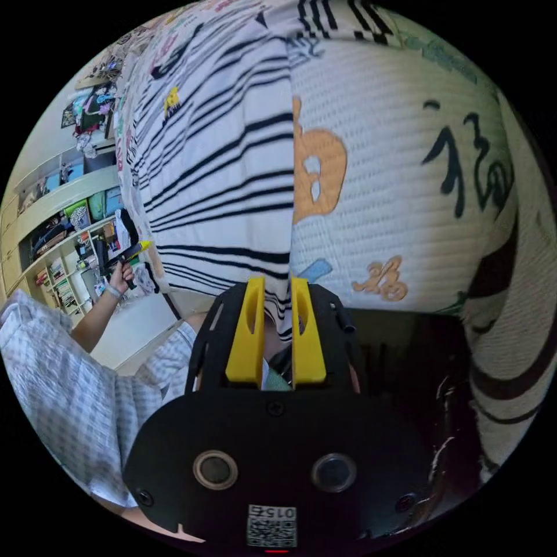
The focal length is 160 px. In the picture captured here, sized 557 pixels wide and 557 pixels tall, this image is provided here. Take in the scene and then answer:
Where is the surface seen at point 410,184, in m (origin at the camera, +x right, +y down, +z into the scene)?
(0.102, -0.076, 0.088)

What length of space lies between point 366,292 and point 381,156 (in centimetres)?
12.7

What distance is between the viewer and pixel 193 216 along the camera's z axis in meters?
0.252

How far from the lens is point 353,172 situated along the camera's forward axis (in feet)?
0.358

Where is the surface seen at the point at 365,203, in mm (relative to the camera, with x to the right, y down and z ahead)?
(73, -67, 117)

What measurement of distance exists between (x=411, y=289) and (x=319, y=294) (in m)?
0.106

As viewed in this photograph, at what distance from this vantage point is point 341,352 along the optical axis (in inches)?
2.64

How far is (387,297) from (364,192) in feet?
0.340

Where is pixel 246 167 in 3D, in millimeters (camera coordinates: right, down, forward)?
(-37, -132, 158)

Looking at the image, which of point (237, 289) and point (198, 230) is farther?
point (198, 230)

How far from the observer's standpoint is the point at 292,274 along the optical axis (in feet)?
0.639

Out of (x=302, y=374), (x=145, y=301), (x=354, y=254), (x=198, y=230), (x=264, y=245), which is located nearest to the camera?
(x=302, y=374)

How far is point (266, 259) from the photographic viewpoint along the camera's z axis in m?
0.206

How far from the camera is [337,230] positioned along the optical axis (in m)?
0.141

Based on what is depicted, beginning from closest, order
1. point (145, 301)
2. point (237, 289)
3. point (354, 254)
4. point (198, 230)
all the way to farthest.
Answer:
point (237, 289) < point (354, 254) < point (198, 230) < point (145, 301)

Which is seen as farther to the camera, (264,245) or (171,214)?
(171,214)

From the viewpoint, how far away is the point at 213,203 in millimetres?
212

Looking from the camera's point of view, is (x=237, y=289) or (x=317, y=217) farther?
(x=317, y=217)

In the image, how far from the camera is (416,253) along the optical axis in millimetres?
109

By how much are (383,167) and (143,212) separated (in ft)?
2.143

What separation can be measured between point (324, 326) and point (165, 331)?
3456 mm

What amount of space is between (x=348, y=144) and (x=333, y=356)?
15.4 cm

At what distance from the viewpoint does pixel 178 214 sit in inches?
11.04
